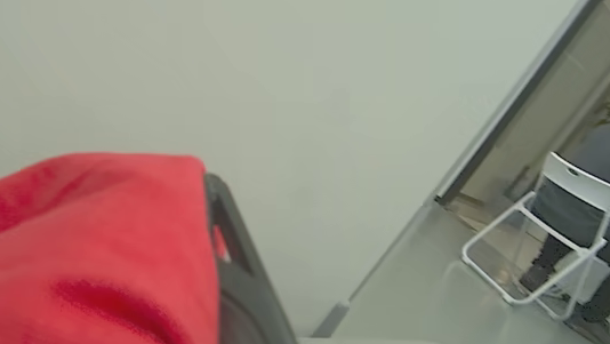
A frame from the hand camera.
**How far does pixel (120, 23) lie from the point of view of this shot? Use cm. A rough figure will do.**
roughly 60 cm

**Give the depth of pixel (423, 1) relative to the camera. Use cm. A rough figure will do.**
roughly 88 cm

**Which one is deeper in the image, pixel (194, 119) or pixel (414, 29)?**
pixel (414, 29)

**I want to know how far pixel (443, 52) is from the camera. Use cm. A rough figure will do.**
roughly 97 cm

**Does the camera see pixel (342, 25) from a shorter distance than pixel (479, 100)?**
yes

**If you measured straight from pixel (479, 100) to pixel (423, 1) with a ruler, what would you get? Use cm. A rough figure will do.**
roughly 29 cm

